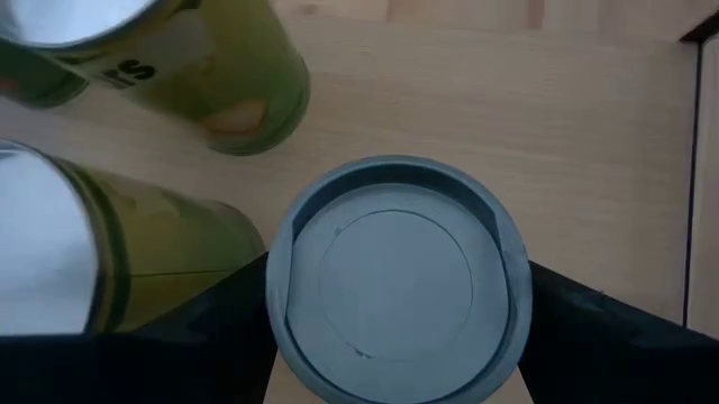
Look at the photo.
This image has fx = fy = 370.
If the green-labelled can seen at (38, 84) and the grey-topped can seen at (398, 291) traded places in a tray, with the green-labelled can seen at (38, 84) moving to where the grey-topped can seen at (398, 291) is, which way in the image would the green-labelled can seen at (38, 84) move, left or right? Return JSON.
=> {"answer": "right"}
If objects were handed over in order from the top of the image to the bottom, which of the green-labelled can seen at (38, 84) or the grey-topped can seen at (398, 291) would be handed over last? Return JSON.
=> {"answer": "the grey-topped can"}
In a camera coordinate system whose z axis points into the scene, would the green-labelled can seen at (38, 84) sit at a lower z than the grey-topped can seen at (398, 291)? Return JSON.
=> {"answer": "no"}
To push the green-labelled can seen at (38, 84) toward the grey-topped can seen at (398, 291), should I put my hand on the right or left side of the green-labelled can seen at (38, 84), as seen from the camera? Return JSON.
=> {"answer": "left"}
